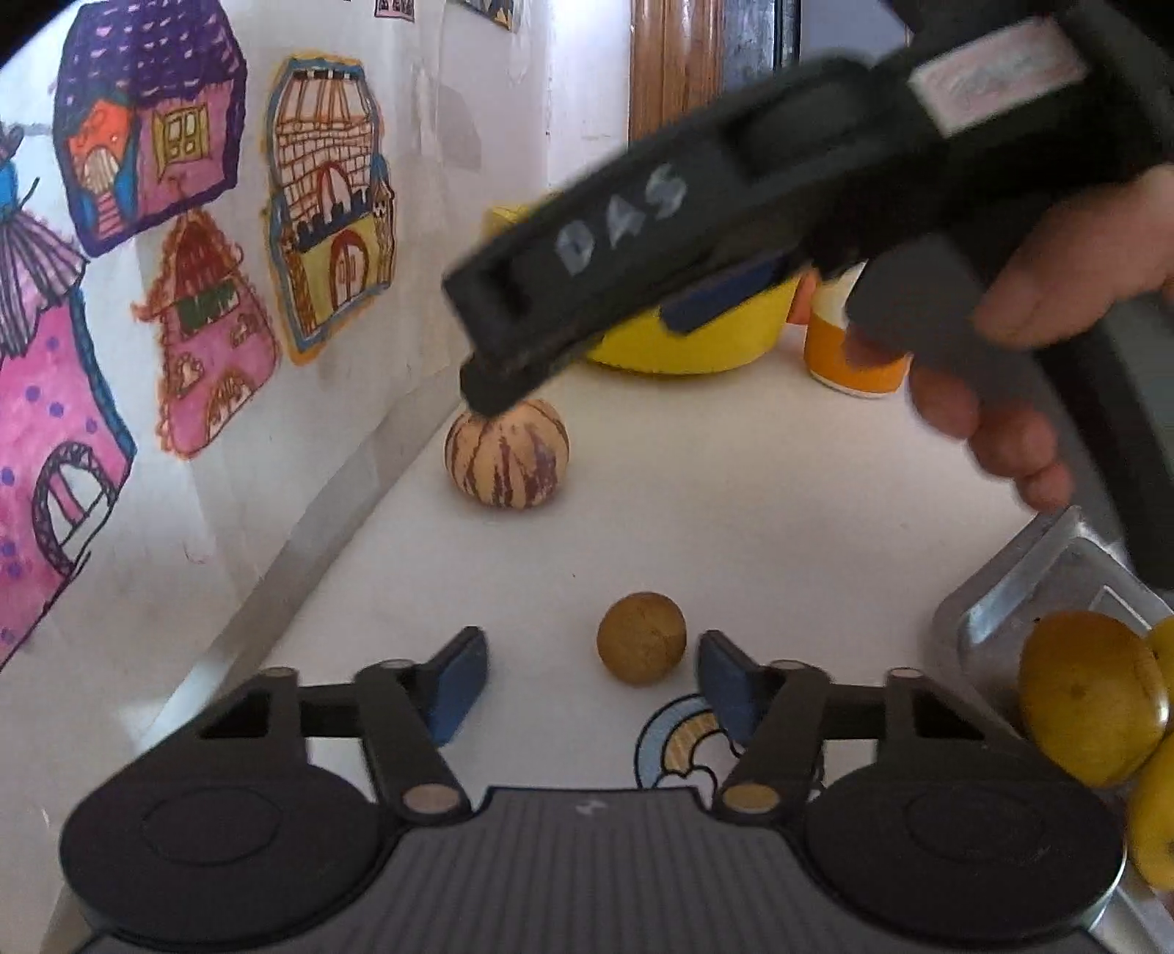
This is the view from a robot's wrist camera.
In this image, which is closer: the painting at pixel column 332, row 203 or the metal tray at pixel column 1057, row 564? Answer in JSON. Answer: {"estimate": "painting"}
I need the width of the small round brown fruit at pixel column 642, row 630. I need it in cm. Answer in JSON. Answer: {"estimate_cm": 2.7}
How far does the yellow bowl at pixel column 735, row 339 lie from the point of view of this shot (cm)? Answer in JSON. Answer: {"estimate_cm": 29.9}
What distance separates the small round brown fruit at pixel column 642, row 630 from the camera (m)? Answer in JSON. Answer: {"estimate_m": 0.149}
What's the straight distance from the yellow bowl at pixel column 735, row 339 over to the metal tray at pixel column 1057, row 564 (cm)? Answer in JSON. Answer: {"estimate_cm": 21.9}
